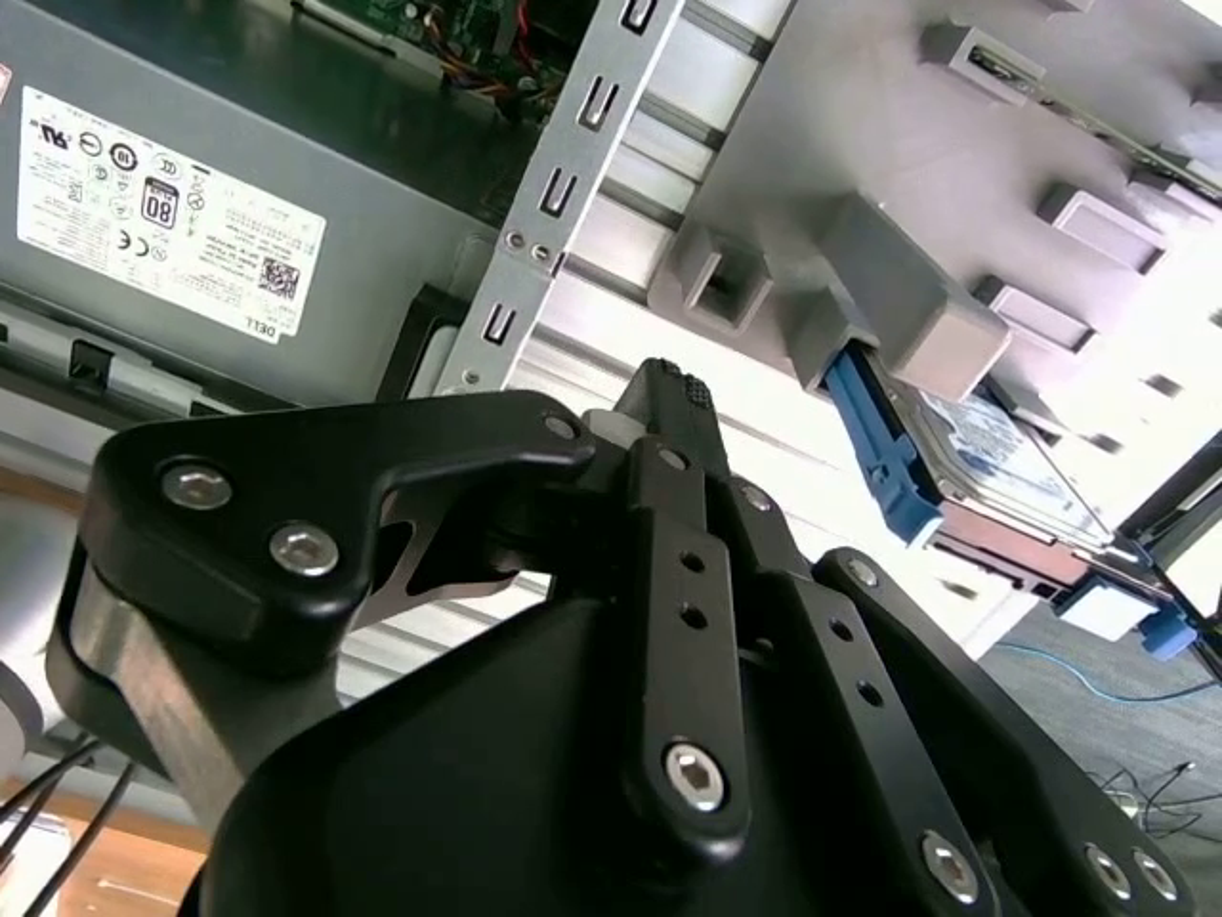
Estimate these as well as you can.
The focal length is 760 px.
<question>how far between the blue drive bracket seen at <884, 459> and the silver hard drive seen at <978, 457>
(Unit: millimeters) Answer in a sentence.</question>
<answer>I'd say 41 millimetres.</answer>
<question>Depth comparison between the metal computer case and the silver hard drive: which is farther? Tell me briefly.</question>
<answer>the silver hard drive</answer>
